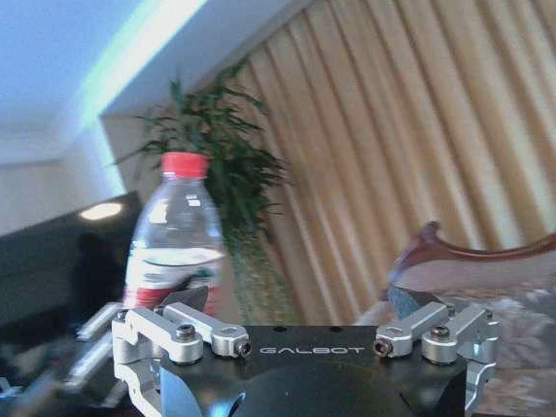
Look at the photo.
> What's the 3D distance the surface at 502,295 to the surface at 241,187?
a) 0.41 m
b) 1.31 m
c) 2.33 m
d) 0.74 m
b
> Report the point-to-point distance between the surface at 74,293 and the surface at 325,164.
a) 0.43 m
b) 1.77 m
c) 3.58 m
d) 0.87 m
b
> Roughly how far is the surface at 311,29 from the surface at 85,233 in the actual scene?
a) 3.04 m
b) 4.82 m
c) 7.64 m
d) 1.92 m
d
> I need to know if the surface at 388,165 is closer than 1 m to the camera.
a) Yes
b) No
b
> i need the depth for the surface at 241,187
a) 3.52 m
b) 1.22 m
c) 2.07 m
c
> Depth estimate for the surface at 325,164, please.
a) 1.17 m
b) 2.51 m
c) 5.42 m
b
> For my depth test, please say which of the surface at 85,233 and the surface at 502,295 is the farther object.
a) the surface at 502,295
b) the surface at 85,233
b
